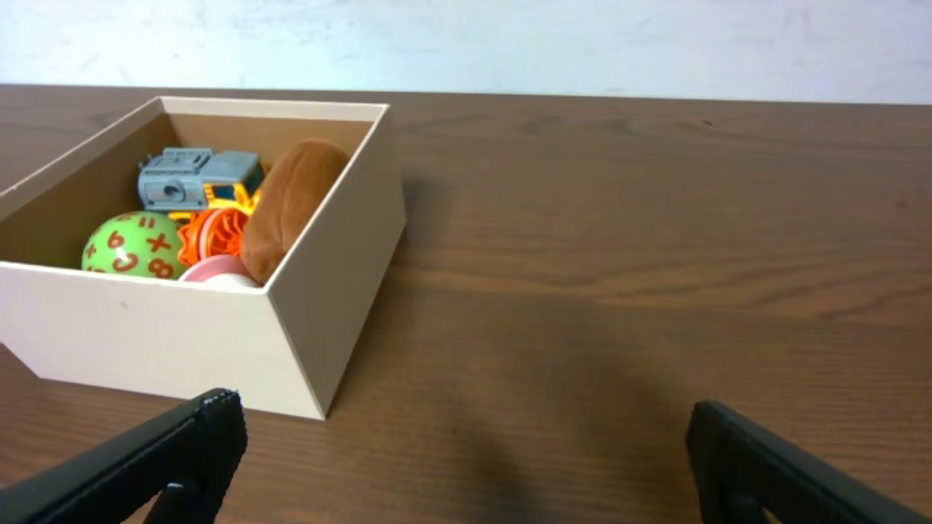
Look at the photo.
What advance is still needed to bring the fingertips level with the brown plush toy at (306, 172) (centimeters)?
~22 cm
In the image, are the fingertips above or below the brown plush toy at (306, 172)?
below
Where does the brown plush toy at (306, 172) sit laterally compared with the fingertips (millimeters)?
98 mm to the left
